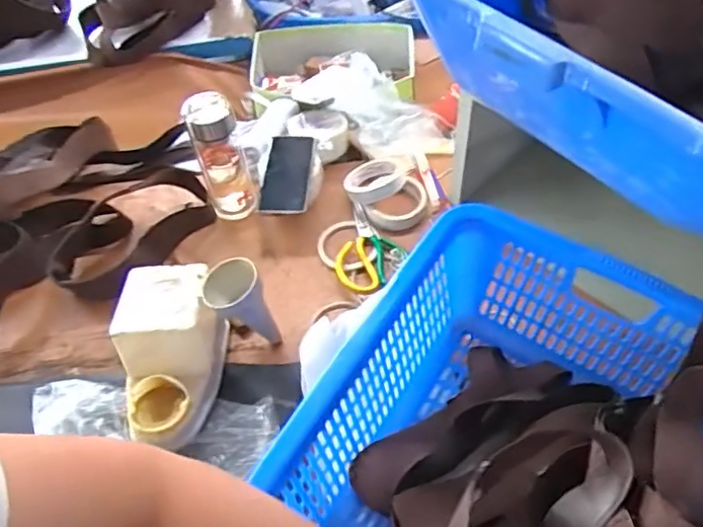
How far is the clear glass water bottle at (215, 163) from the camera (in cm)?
89.9
